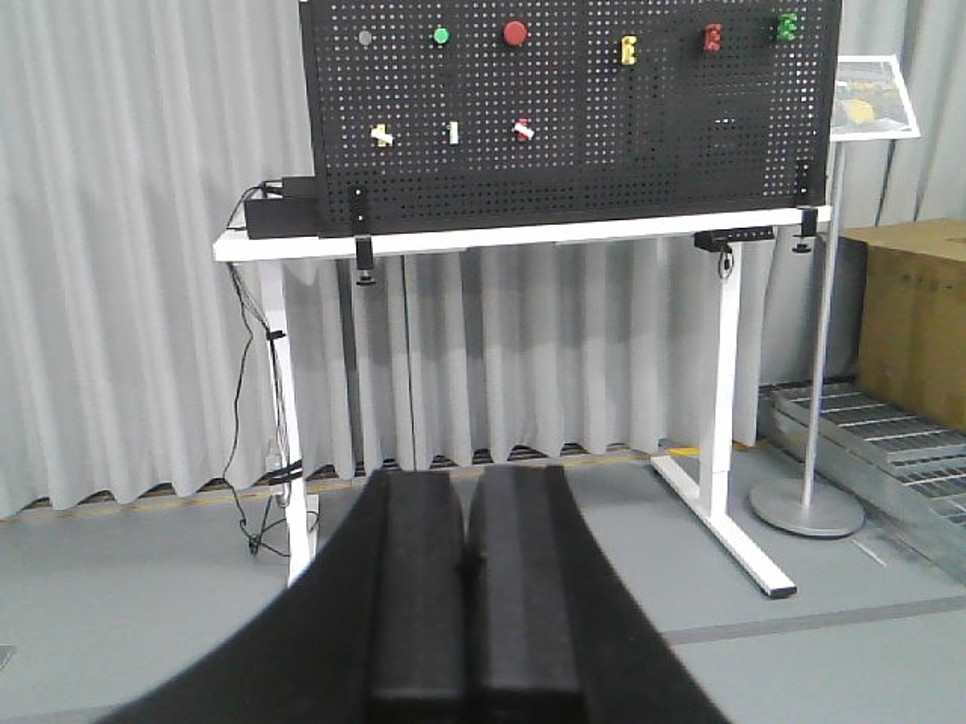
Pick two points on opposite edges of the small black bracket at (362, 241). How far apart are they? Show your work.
Physical span ≈ 17.7 cm
Edge pixels: (358, 187), (366, 286)
Apparent span = √((366 - 358)² + (286 - 187)²) = 99 px
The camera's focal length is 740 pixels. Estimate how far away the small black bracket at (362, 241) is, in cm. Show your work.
Distance from the camera = focal length · physical span / apparent span = 740 · 17.7 / 99 = 132.3 cm
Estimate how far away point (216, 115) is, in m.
1.937
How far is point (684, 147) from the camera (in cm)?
140.4
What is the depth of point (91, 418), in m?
2.086
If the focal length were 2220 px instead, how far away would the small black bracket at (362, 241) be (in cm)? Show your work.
Distance from the camera = focal length · physical span / apparent span = 2220 · 17.7 / 99 = 396.9 cm
